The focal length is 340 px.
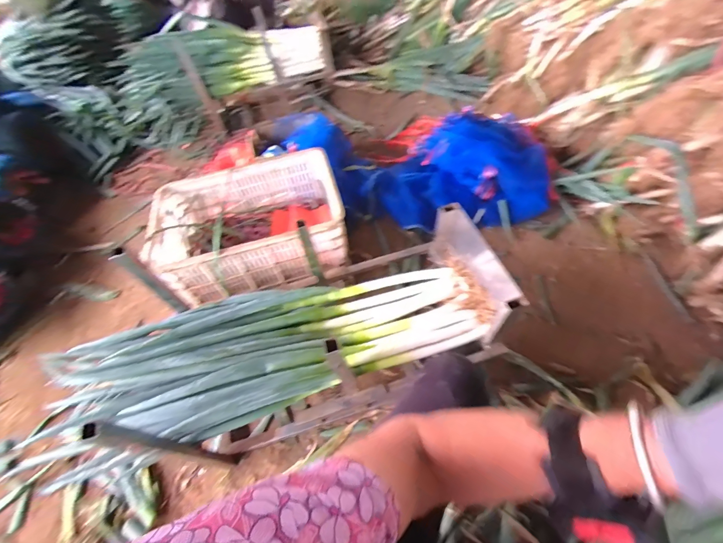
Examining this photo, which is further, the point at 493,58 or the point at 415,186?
the point at 493,58

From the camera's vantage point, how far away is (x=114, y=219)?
1.46 meters

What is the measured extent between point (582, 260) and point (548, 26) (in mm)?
971

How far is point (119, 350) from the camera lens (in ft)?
2.52

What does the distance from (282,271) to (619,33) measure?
53.22 inches

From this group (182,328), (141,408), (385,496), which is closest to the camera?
(385,496)

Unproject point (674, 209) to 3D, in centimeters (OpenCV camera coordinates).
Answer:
(95.9, -19.0, 102.9)

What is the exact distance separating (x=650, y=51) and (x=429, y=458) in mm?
1476

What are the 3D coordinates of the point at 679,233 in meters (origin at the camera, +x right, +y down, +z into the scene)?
(0.933, -0.111, 0.984)

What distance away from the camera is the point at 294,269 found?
95.2 centimetres

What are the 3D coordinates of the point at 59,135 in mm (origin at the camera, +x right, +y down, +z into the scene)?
(-1383, -623, 1536)

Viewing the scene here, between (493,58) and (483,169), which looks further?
(493,58)

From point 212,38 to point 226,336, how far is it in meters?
1.43

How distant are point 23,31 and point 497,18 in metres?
2.01

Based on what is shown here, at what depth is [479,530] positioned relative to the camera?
651 millimetres

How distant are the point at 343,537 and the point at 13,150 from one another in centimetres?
215.9

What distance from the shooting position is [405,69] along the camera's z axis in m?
1.75

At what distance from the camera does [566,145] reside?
126.4 cm

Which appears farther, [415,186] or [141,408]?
[415,186]

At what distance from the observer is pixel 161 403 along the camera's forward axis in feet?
2.16

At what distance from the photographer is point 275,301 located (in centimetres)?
81.4

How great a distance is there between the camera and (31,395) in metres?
0.99

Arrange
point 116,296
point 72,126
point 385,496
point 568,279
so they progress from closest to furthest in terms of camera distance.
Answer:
point 385,496 → point 568,279 → point 116,296 → point 72,126
